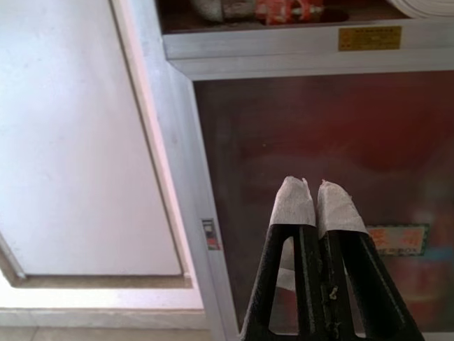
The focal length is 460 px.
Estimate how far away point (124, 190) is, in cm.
115.2
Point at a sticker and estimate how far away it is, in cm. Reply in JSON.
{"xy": [358, 38], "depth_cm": 66.9}
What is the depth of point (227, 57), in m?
0.701
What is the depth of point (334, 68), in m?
0.701
